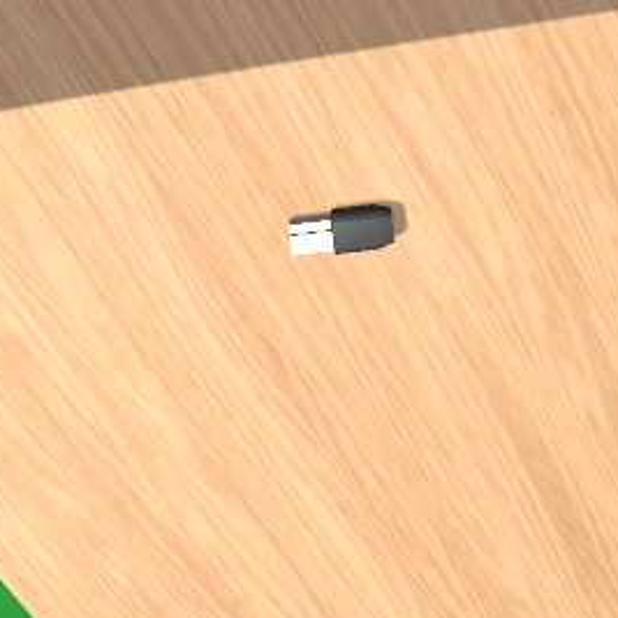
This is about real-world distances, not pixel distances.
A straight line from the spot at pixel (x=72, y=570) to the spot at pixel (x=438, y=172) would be 229mm long.
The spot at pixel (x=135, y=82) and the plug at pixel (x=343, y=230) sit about 88mm from each other.
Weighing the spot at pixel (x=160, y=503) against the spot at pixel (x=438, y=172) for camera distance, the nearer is the spot at pixel (x=438, y=172).
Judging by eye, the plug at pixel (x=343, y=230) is 393mm from the camera.
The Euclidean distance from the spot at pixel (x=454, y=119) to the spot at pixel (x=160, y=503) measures 196mm.
